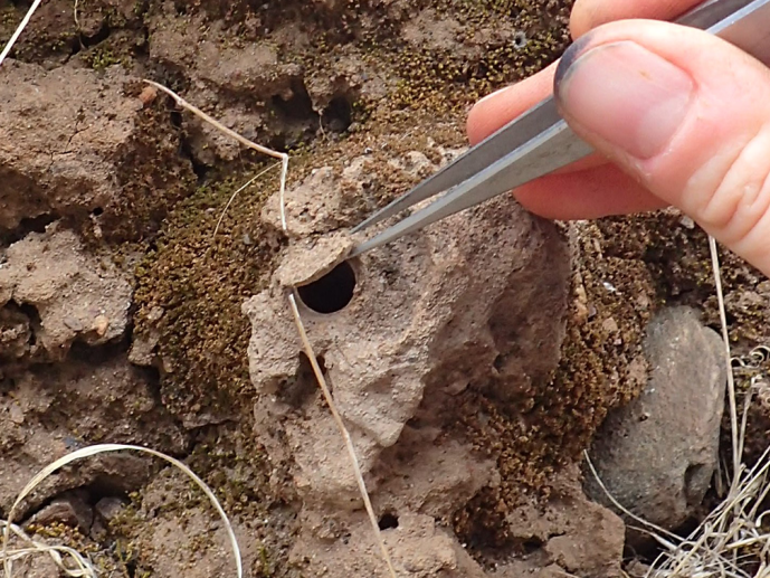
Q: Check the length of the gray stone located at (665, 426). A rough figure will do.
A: 3 centimetres
